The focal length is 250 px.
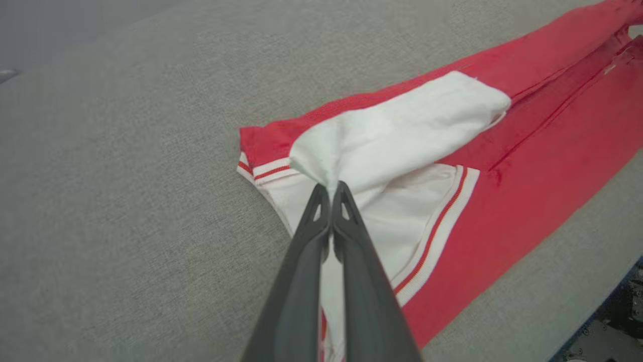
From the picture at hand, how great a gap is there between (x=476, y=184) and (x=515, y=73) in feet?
0.40

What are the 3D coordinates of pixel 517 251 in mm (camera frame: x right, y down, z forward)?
(150, 61, 184)

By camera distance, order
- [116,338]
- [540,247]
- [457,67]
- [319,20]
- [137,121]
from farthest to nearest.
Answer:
[319,20] > [457,67] > [137,121] > [540,247] > [116,338]

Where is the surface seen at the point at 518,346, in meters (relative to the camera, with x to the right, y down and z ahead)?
(0.137, 0.123, 0.163)

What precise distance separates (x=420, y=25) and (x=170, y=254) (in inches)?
12.44

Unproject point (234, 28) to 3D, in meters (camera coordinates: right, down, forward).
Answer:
(-0.094, -0.154, 0.261)

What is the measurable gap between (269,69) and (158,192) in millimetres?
144

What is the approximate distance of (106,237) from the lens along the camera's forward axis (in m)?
0.17

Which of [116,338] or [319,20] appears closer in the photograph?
[116,338]

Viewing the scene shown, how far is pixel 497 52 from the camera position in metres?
0.24

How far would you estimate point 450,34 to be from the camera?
25.6cm

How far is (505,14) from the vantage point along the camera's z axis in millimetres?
273

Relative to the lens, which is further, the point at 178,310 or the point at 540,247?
the point at 540,247

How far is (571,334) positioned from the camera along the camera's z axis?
16.9cm

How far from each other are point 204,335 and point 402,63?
0.27 meters

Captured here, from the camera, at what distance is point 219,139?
0.20m

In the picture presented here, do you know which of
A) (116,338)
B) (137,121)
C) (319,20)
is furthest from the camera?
(319,20)

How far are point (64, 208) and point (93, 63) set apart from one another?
0.533 ft

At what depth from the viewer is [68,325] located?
0.15 metres

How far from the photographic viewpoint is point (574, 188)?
0.20 metres

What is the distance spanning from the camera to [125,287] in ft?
0.53

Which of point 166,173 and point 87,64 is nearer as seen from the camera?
point 166,173

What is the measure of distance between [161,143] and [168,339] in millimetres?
145
